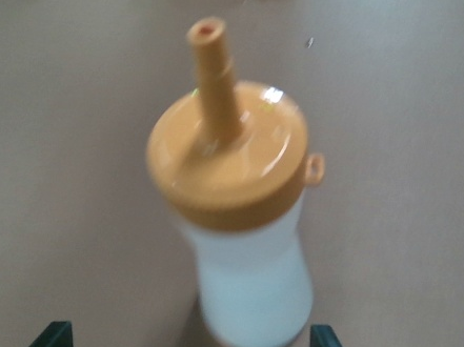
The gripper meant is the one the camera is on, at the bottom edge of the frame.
Pointing the fingers straight at the bottle seen at (x=232, y=166) calls for a shift of 0.014 m right and 0.069 m up.
The range from the camera to the bottle seen at (x=232, y=166) is 0.131 m.
